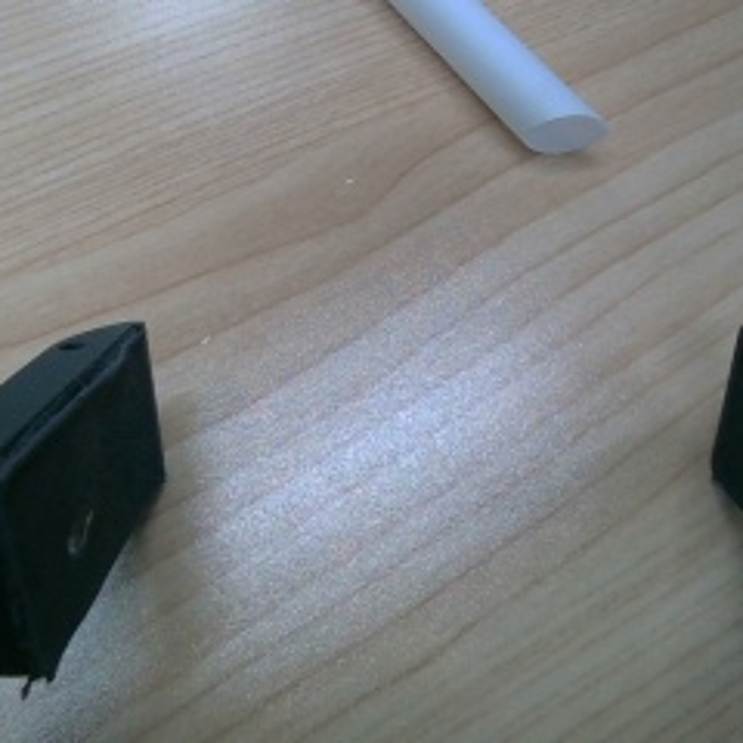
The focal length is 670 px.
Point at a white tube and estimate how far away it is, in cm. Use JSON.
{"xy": [506, 69], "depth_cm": 12.5}
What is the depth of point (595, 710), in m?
0.088
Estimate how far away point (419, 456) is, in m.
0.102
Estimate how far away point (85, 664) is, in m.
0.090
